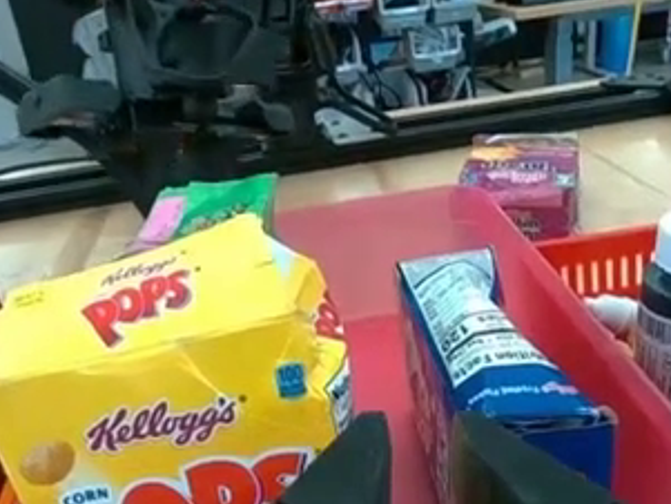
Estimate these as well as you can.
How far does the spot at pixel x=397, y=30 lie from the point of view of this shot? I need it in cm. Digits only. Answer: 221.5
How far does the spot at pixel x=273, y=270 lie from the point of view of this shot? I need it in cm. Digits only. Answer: 14.4
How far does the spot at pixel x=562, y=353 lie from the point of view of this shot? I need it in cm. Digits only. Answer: 26.4
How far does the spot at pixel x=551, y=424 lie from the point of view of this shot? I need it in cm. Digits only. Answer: 17.6
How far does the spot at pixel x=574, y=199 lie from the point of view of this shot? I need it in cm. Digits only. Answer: 43.4
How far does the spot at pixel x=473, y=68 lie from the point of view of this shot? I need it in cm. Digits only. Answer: 224.8
